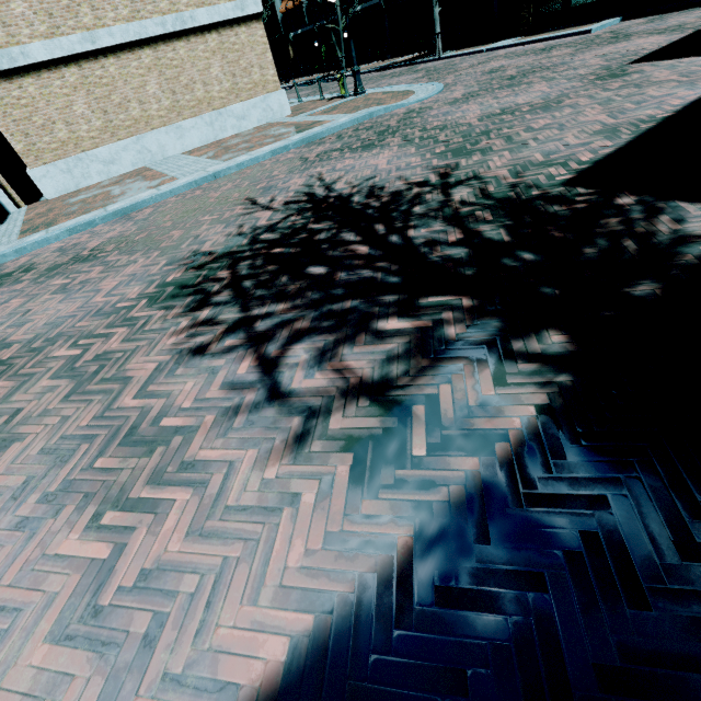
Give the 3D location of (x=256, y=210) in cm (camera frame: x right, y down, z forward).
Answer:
(-159, -237, 594)

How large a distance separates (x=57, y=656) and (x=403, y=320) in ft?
8.87

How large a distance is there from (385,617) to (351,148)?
8.62 meters

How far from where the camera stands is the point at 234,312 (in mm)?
3535

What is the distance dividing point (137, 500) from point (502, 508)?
2054mm

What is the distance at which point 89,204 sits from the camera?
9148 mm

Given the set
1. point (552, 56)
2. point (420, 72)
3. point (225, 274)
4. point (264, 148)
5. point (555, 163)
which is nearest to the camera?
point (225, 274)

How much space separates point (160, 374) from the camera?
9.93ft

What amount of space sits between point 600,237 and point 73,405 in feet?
15.8

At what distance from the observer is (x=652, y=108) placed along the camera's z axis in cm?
545

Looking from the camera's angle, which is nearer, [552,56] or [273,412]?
[273,412]

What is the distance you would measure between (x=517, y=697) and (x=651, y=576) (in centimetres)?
68

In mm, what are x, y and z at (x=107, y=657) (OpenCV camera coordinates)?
(-1061, 1344, 1533)

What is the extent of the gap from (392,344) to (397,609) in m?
1.65

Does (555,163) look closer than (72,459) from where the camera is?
No

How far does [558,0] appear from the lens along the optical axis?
1627 cm

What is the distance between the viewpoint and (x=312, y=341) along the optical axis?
2906mm

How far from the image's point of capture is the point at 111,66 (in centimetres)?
1091

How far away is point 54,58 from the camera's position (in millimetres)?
10164

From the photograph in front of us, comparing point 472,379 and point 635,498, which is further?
point 472,379

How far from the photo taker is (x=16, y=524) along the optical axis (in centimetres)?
217

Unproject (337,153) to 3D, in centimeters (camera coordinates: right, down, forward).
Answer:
(-28, -437, 779)

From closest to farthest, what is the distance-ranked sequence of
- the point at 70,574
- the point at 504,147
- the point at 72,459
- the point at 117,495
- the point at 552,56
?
the point at 70,574
the point at 117,495
the point at 72,459
the point at 504,147
the point at 552,56
